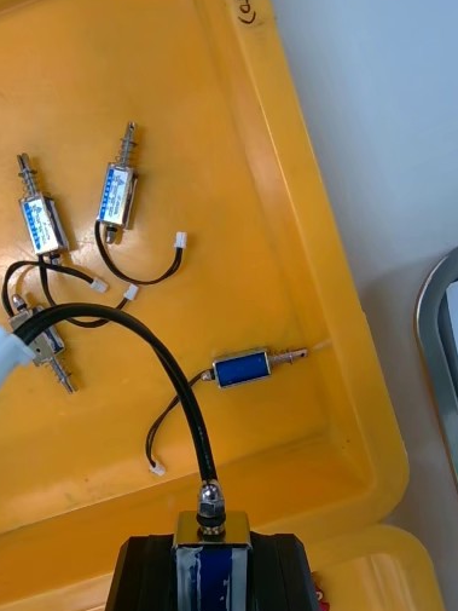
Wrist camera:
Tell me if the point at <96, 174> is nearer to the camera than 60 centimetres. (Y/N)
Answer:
Y
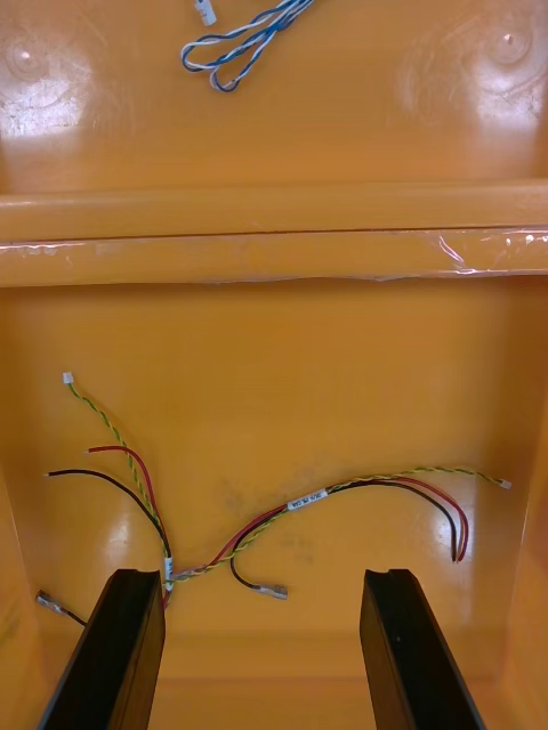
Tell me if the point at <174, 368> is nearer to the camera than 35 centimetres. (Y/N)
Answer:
Y
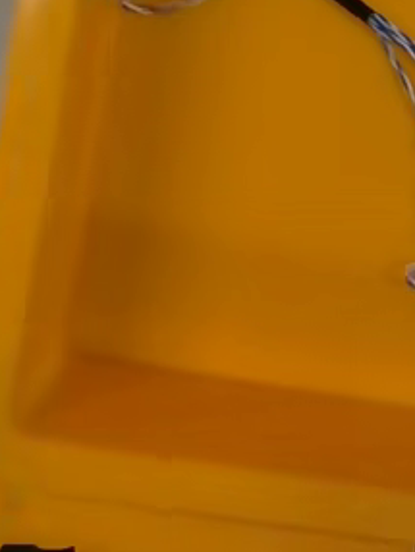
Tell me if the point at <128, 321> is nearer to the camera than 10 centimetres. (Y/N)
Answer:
N
